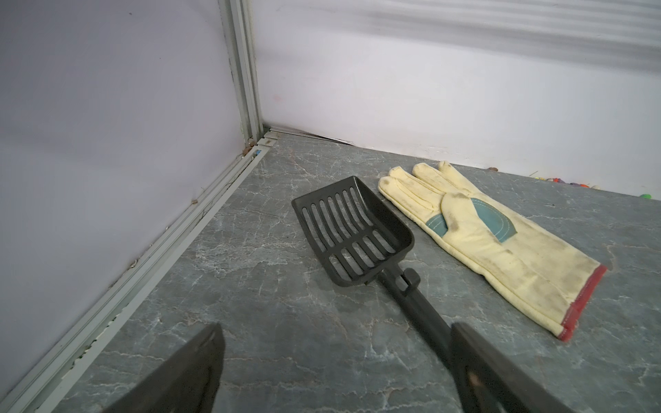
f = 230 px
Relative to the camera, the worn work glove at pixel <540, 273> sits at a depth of 0.245 meters.
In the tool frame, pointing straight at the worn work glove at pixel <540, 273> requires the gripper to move down.
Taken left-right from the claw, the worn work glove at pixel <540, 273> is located 0.219 meters right.
